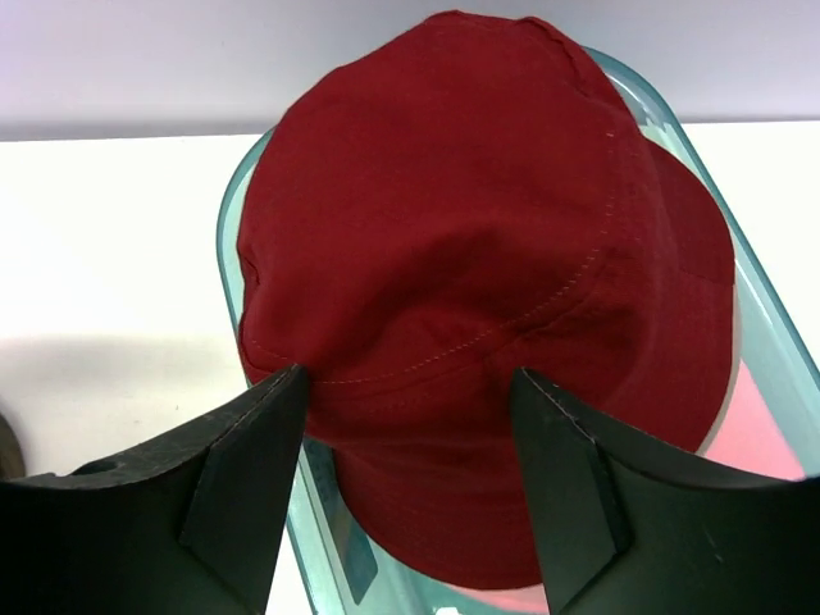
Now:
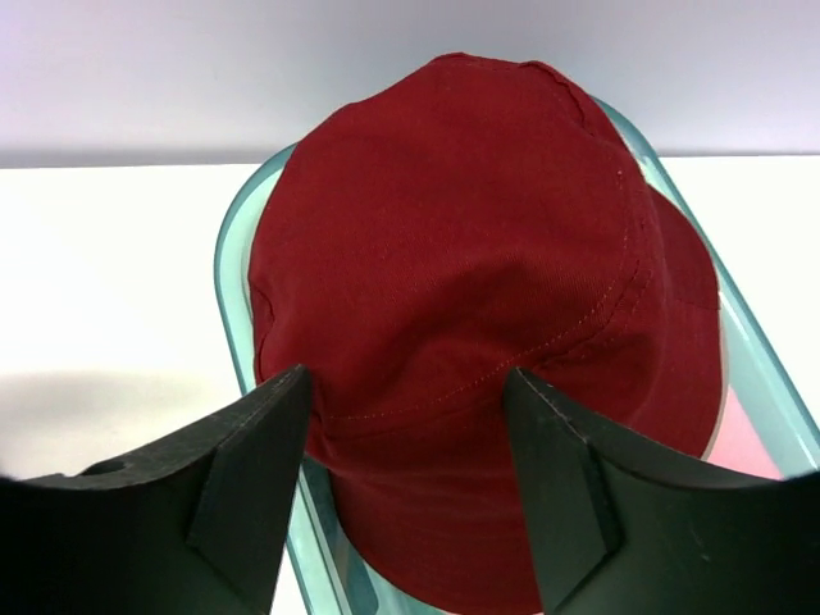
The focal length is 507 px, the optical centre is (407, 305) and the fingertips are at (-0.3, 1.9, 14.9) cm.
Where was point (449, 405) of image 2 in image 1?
[425, 373]
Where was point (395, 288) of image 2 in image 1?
[369, 257]
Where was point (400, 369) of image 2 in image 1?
[374, 335]
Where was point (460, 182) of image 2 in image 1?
[440, 144]
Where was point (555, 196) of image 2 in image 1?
[538, 160]
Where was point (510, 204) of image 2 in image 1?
[492, 167]
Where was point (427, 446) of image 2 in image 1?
[401, 414]
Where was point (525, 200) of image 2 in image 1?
[508, 163]
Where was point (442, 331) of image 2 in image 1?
[417, 298]
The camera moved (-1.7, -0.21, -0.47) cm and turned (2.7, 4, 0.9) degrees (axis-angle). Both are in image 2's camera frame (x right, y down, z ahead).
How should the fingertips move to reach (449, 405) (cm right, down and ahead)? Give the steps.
Same point in image 1: (425, 373)
Lens distortion: small
With the camera's turn undone = (425, 373) rotated by (-2.7, -4, -0.9) degrees = (391, 397)
Disparity in x = 391 − 449 = -58 px
Pixels from centre = 391 − 407 = -16 px
Depth = (focal length × move right − pixels from centre × move ahead) / disparity = (507 × (-1.7) − (-16) × (-0.47)) / (-58) = (-861.9 − 7.52) / (-58) = -869.42 / (-58) = 15.0 cm
Right of the camera = (x − centre x) × depth / focal length = (449 − 407) × 15.0 / 507 = 1.2 cm
Down from the camera = (y − centre y) × depth / focal length = (405 − 305) × 15.0 / 507 = 3.0 cm
From the fingertips = (right, down, depth) − fingertips = (1.2, 3.0, 15.0) − (-0.3, 1.9, 14.9) = (1.5, 1.1, 0.1) cm
Between the fingers? yes
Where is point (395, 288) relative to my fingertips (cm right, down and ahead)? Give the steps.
Same point in image 1: (369, 257)
Lens distortion: small
With the camera's turn undone = (369, 257) rotated by (-2.7, -4, -0.9) degrees = (333, 282)
Disparity in x = 333 − 395 = -62 px
Pixels from centre = 333 − 407 = -74 px
Depth = (focal length × move right − pixels from centre × move ahead) / disparity = (507 × (-1.7) − (-74) × (-0.47)) / (-62) = (-861.9 − 34.78) / (-62) = -896.68 / (-62) = 14.5 cm
Right of the camera = (x − centre x) × depth / focal length = (395 − 407) × 14.5 / 507 = -0.3 cm
Down from the camera = (y − centre y) × depth / focal length = (288 − 305) × 14.5 / 507 = -0.5 cm
From the fingertips = (right, down, depth) − fingertips = (-0.3, -0.5, 14.5) − (-0.3, 1.9, 14.9) = (0.0, -2.4, -0.4) cm
Between the fingers? no
